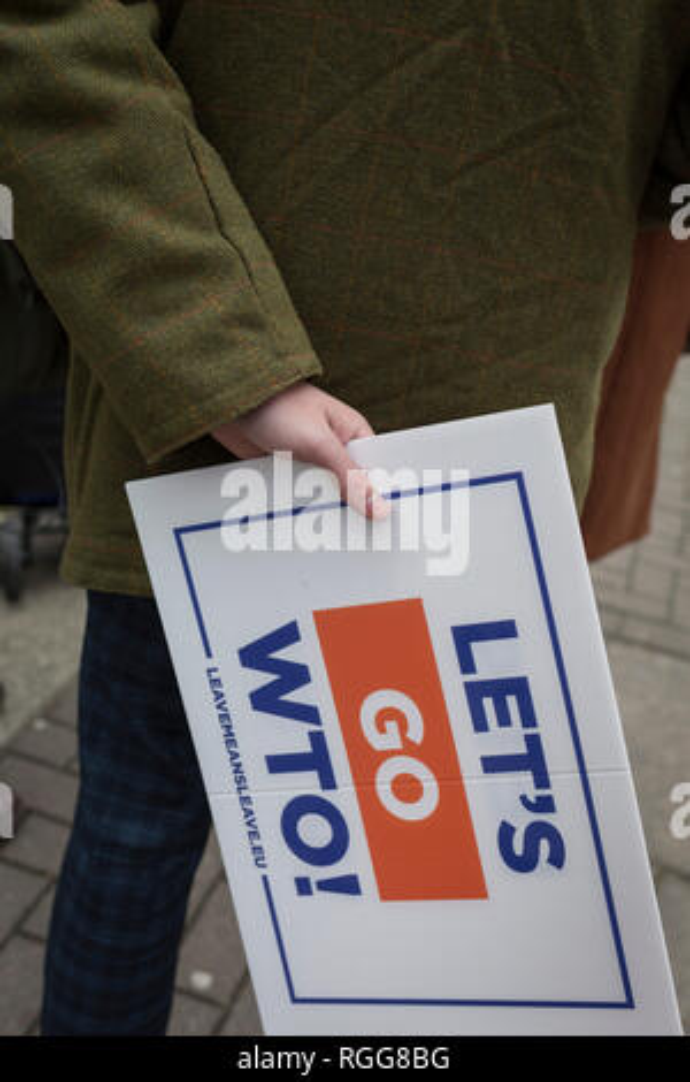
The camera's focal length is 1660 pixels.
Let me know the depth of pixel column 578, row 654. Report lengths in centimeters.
around 139.1 centimeters
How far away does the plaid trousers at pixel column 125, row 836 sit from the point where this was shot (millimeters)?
around 1628 millimeters
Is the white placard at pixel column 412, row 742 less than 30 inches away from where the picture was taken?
no
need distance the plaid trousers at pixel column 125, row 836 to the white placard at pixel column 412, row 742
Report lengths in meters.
around 0.355 meters
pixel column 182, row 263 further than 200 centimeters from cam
no
